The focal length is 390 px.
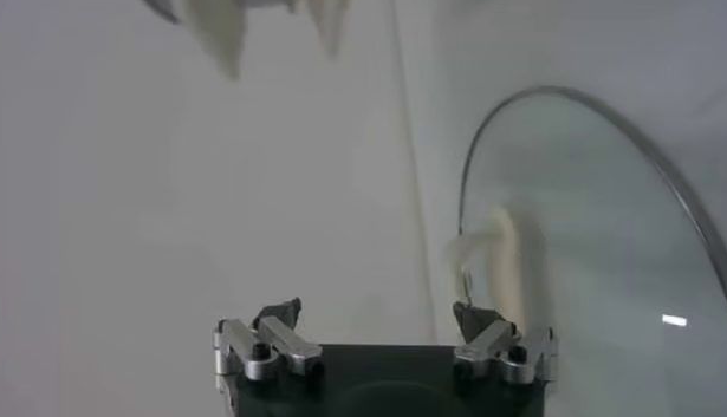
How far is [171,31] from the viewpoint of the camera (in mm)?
500

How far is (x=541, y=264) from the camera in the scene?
9.74 inches

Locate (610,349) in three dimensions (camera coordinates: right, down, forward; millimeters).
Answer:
(127, 72, 198)

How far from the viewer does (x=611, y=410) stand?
20.3 centimetres

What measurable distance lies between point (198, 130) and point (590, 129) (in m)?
0.467

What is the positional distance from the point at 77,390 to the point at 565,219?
2.168ft

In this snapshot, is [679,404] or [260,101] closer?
[679,404]

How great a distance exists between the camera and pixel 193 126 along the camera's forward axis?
1.686ft

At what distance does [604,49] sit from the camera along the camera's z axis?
6.80 inches

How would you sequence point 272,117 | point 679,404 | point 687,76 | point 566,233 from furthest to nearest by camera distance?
point 272,117 > point 566,233 > point 679,404 > point 687,76

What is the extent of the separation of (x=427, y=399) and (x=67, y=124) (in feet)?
1.891

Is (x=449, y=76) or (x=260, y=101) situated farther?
(x=260, y=101)

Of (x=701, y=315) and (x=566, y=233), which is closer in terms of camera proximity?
(x=701, y=315)

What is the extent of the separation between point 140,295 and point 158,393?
0.484ft

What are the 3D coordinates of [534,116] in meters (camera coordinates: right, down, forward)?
(0.102, -0.055, 0.234)

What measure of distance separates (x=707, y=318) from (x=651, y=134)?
74mm

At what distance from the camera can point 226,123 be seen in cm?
51.7

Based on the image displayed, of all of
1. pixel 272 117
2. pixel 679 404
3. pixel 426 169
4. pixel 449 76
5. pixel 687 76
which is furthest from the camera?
pixel 272 117

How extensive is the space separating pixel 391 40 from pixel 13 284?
60.6 cm

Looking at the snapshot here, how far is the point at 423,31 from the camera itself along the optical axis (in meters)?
0.412

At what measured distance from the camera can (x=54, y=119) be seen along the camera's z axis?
0.501 metres

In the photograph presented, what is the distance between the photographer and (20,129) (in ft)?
1.638

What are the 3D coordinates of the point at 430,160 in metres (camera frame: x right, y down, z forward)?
(0.078, -0.056, 0.457)
